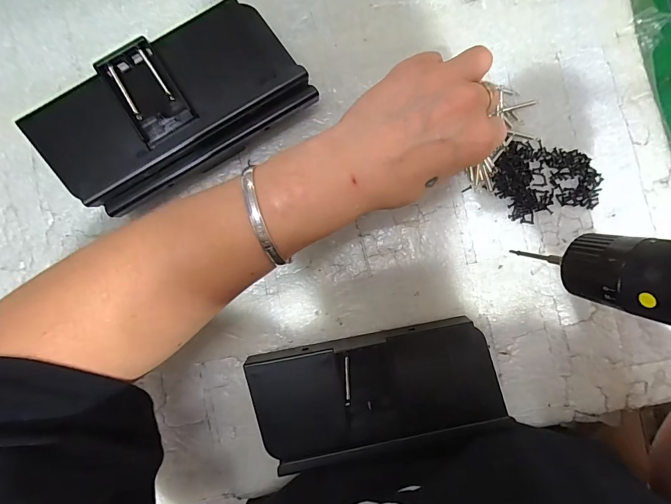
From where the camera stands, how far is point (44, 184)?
29.1 centimetres

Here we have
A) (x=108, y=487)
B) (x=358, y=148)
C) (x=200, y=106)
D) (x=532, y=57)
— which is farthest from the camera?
(x=532, y=57)

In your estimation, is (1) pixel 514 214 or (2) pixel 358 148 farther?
(1) pixel 514 214

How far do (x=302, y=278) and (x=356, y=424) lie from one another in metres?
0.113

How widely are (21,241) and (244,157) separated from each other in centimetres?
17.7

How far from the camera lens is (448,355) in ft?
0.859

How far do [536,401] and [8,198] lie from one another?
1.417ft

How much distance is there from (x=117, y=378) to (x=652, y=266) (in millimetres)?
236

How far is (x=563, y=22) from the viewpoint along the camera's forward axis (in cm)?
28.5

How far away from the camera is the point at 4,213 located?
11.38 inches

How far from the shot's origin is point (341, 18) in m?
0.292

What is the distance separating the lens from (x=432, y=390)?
0.260 meters

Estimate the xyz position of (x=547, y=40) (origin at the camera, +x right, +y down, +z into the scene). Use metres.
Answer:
(0.170, -0.168, 0.285)

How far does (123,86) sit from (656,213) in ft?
1.328

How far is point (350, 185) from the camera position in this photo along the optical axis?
0.191 m

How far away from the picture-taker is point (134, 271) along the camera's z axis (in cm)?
16.4

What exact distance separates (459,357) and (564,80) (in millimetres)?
234

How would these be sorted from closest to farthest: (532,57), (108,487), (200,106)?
(108,487), (200,106), (532,57)

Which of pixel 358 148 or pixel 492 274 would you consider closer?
pixel 358 148

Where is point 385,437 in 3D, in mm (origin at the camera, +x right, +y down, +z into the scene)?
(36, 133, 255)

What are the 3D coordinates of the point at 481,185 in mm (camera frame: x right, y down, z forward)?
(115, -52, 280)

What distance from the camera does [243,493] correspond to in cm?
27.2

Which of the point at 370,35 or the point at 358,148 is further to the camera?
the point at 370,35
